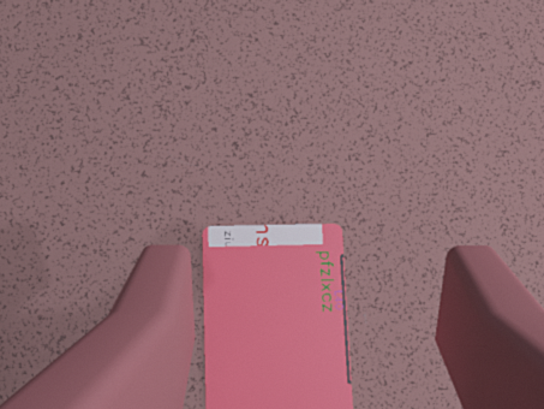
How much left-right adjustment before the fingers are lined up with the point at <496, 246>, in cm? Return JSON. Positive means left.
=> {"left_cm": -8.2}
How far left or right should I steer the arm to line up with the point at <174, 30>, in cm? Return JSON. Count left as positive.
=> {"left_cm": 4.7}
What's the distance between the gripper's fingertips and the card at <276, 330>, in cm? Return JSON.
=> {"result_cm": 11.7}
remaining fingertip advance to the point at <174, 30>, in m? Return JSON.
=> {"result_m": 0.158}
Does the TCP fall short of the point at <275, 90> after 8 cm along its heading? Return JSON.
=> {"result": true}
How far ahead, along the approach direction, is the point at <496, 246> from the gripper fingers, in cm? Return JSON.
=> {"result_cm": 11.9}
